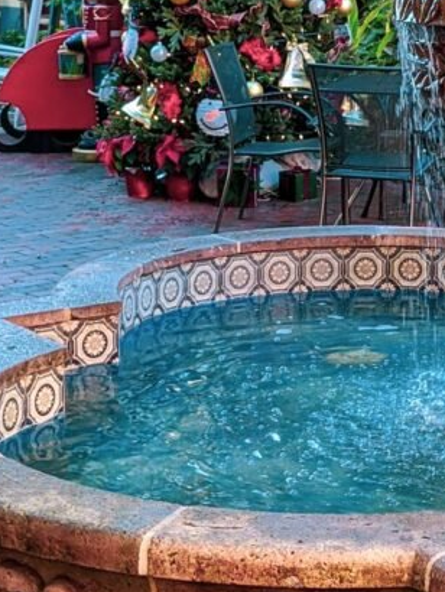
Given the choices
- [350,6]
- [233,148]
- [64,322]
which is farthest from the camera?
[350,6]

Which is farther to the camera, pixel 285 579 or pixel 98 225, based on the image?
pixel 98 225

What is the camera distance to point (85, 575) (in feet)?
10.6

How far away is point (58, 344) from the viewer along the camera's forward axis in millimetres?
4948

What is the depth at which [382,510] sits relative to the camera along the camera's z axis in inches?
164

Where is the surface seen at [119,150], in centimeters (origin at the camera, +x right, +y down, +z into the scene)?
(-69, -97, 1094)

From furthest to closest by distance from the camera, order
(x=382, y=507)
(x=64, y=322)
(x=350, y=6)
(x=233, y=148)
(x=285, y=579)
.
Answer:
(x=350, y=6), (x=233, y=148), (x=64, y=322), (x=382, y=507), (x=285, y=579)

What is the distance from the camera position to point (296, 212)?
9.97m

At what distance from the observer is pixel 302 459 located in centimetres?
464

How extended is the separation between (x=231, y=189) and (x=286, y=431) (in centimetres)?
554

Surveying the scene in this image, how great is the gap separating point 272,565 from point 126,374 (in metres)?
2.50

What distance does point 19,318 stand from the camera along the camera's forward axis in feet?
16.9

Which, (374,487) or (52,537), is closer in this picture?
(52,537)

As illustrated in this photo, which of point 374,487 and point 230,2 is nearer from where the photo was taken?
point 374,487

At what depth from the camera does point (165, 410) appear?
516 cm

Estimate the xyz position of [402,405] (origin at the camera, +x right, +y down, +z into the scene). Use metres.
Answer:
(0.57, 0.34, 5.19)

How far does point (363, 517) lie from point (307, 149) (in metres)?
5.65

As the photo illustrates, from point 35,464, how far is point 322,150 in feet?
13.2

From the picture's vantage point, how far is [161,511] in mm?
3255

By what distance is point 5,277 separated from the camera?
8.21m

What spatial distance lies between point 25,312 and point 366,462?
1247 mm

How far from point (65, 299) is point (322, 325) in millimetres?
1187

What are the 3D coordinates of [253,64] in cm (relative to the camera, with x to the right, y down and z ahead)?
(19, -147, 1035)
